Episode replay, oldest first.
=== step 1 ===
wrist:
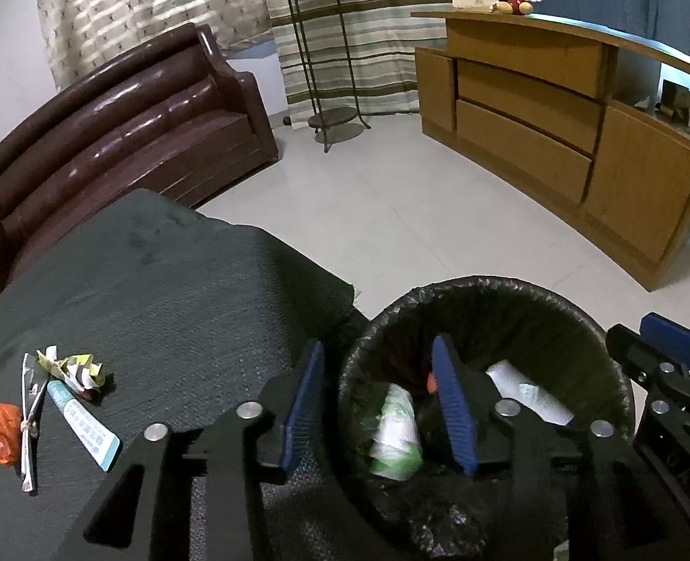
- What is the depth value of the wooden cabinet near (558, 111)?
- 2.3 ft
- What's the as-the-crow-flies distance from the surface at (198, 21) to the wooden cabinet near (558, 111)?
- 6.7 ft
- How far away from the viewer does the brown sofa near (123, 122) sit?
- 4.7 ft
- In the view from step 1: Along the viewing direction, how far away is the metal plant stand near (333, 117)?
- 5.4 ft
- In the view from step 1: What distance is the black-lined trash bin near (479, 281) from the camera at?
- 0.9 ft
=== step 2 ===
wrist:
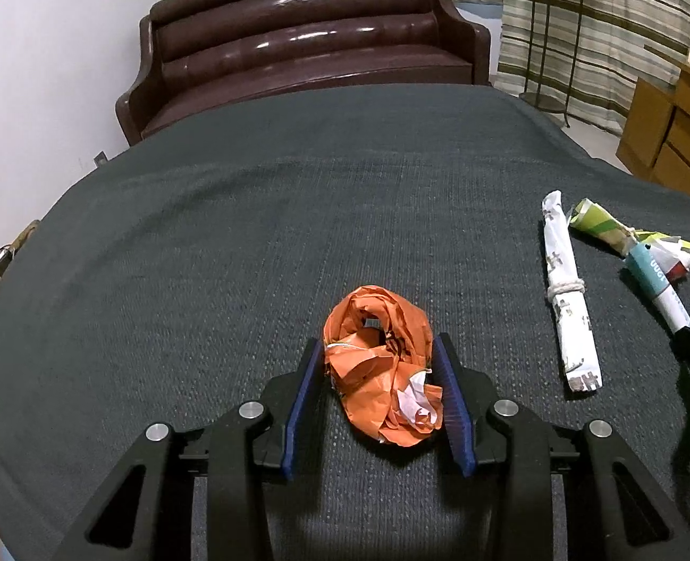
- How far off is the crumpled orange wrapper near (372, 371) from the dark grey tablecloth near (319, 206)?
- 0.4 ft
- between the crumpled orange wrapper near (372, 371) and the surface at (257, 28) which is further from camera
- the surface at (257, 28)
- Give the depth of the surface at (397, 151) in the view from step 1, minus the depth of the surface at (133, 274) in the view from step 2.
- 4.2 ft
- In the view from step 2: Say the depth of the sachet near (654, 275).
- 0.4 ft
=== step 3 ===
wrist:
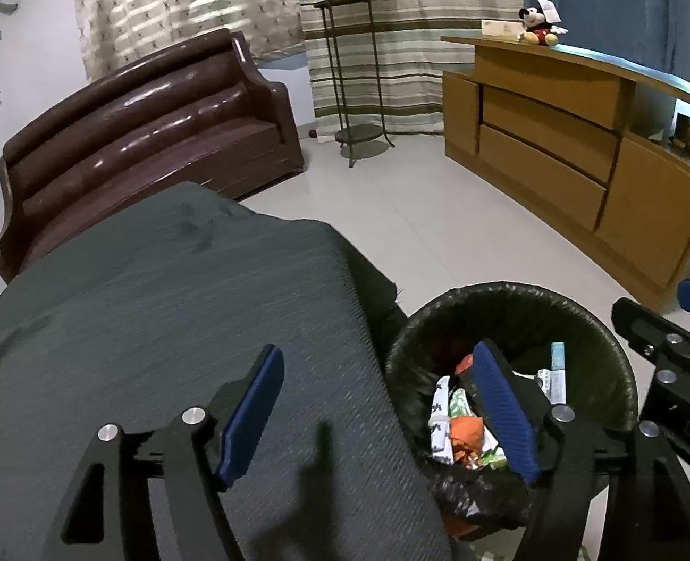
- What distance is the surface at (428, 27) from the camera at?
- 4.5 ft
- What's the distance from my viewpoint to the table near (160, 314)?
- 0.7 ft
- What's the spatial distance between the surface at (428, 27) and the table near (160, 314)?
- 6.3 ft
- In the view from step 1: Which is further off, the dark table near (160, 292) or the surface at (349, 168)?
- the surface at (349, 168)
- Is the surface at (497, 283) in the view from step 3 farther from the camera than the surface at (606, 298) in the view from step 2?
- yes
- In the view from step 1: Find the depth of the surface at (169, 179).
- 4.5 ft
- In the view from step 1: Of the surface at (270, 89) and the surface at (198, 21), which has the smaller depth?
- the surface at (198, 21)
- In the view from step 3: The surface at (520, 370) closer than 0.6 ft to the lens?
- no
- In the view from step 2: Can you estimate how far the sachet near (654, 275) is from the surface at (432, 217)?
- 0.5 ft
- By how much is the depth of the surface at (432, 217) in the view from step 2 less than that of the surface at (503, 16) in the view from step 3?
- 3.2 ft
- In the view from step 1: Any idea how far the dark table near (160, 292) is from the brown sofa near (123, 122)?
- 6.5 ft
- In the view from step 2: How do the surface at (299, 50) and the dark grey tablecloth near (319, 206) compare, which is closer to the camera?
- the dark grey tablecloth near (319, 206)
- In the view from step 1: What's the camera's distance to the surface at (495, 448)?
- 0.2 ft
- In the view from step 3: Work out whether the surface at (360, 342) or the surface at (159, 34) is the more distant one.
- the surface at (159, 34)
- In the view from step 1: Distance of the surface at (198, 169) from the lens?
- 4.7 ft
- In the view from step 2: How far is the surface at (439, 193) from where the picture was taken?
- 0.7 ft
